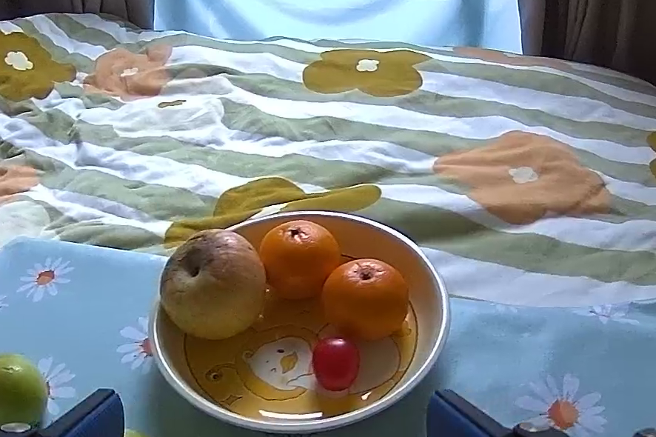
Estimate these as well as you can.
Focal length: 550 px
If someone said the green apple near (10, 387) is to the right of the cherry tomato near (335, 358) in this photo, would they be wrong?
yes
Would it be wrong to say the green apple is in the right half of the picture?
yes
